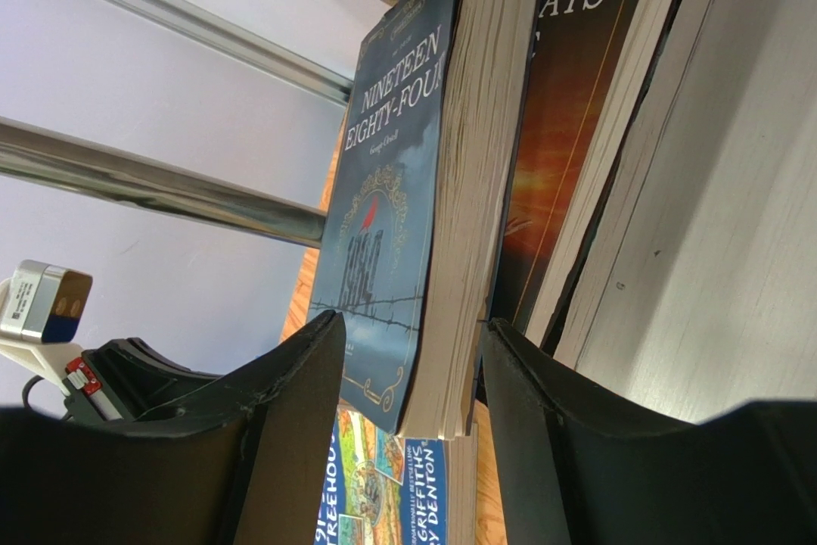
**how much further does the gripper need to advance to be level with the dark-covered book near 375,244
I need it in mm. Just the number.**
67

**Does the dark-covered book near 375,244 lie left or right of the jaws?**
left

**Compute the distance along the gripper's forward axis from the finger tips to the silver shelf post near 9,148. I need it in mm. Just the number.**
95

